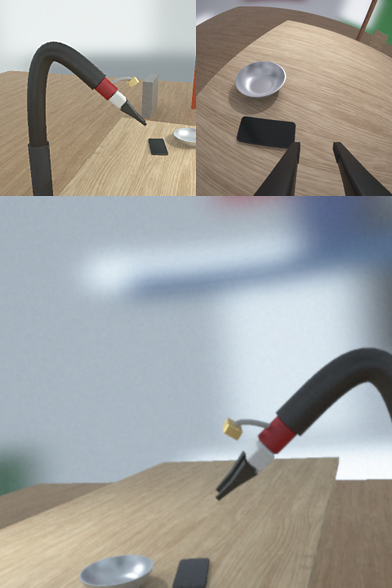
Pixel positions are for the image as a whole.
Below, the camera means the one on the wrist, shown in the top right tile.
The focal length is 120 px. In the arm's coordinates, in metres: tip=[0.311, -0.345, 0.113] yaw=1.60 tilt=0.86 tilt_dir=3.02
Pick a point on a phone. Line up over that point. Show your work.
Phone: at (266, 132)
Where the gripper would land if lowered vertically: (301, 162)
Gap right in the image ≈ -0.088 m
Gap up in the image ≈ 0.062 m
Image right, in the arm's axes = (cos(yaw), sin(yaw)) = (cos(1.60), sin(1.60)) = (-0.029, 1.000)
Image up, in the arm's axes = (-sin(yaw), cos(yaw)) = (-1.000, -0.029)
Move = gap right × image right + gap up × image up = -0.088 × (-0.029, 1.000) + 0.062 × (-1.000, -0.029) = (-0.059, -0.090) m
Target = tip + move = (0.311, -0.345) + (-0.059, -0.090) = (0.252, -0.435) m
Length of the move = √((-0.059)² + (-0.090)²) = 0.108 m
Already lined up (within 0.02 m)? 0.108 ≥ 0.02, so no
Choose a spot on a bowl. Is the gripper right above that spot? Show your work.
Bowl: at (260, 79)
Where the gripper would land if lowered vertically: (301, 162)
Gap right in the image ≈ -0.145 m
Gap up in the image ≈ 0.234 m
Image right, in the arm's axes = (cos(yaw), sin(yaw)) = (cos(1.60), sin(1.60)) = (-0.029, 1.000)
Image up, in the arm's axes = (-sin(yaw), cos(yaw)) = (-1.000, -0.029)
Move = gap right × image right + gap up × image up = -0.145 × (-0.029, 1.000) + 0.234 × (-1.000, -0.029) = (-0.230, -0.152) m
Target = tip + move = (0.311, -0.345) + (-0.230, -0.152) = (0.081, -0.497) m
Length of the move = √((-0.230)² + (-0.152)²) = 0.276 m
Lined up (within 0.02 m)? 0.276 ≥ 0.02, so no
